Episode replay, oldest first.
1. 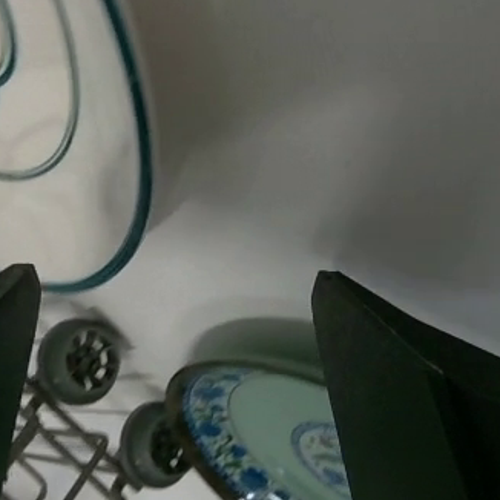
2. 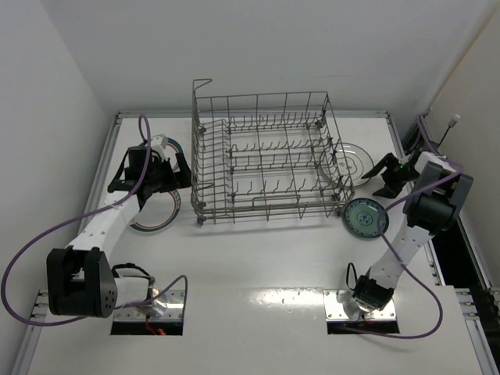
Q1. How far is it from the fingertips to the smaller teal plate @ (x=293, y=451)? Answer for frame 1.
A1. Approximately 11.6 cm.

